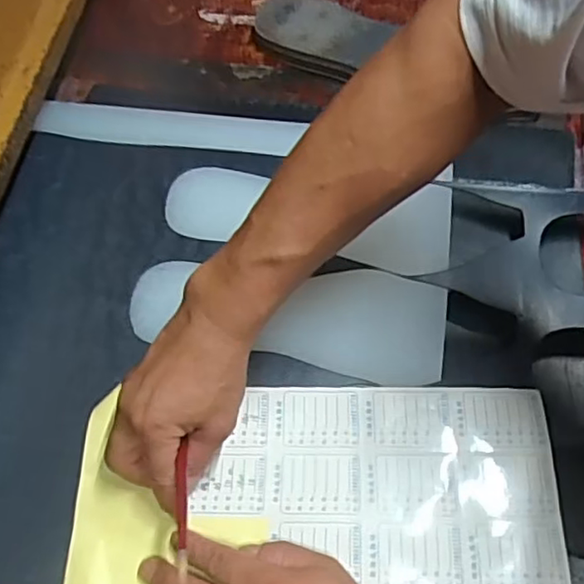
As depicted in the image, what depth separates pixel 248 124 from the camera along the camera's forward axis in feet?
2.09

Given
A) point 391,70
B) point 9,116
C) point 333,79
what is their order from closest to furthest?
point 391,70 → point 9,116 → point 333,79

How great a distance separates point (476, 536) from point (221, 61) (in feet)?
1.89

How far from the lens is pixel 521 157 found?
0.63 metres

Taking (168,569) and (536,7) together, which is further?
(168,569)

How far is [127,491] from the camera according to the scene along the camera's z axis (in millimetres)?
461

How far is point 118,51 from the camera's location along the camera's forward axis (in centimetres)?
72.9

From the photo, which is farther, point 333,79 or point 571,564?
point 333,79

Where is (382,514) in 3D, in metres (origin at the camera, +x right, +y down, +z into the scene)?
(0.066, 0.162, 0.449)

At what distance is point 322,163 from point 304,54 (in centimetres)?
36.4

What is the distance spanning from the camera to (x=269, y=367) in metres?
0.51

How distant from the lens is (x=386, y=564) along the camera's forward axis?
0.43 m

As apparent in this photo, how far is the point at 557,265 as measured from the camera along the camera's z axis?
0.59 m

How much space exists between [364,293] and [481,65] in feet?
0.77

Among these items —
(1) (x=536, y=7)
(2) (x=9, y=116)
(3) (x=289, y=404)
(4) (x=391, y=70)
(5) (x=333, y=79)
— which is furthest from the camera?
(5) (x=333, y=79)

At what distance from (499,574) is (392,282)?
0.24 meters

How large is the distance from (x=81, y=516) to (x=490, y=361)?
0.34m

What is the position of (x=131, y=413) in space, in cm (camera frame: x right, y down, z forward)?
(-10.4, 7.9, 40.6)

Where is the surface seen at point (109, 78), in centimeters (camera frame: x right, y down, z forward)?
(-20.6, -24.1, 72.6)

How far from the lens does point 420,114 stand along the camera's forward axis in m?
0.36

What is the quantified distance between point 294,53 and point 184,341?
421mm

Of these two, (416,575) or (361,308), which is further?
(361,308)

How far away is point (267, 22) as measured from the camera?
0.71m
